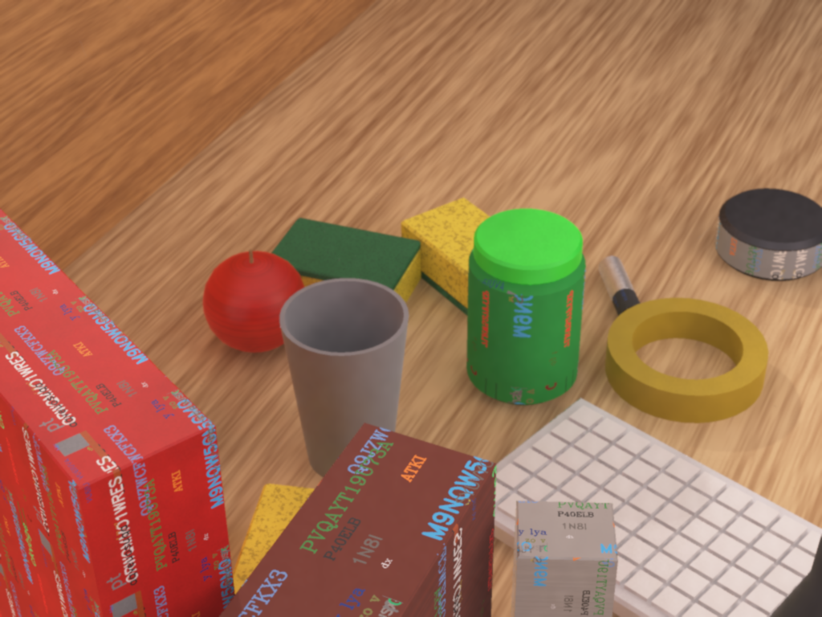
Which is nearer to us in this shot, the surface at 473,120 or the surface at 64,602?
surface at 64,602

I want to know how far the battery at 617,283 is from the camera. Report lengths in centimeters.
107.7

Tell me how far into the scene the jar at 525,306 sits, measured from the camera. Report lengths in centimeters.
93.7

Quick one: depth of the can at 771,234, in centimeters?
109.7

